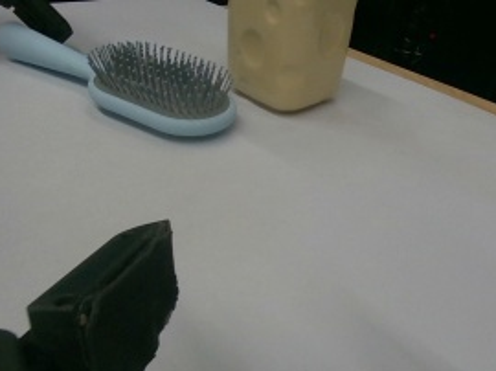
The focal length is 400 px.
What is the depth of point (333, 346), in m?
0.172
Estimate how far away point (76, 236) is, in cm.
20.1
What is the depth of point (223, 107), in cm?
29.2
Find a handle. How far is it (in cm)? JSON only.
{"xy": [26, 46], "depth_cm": 33.3}
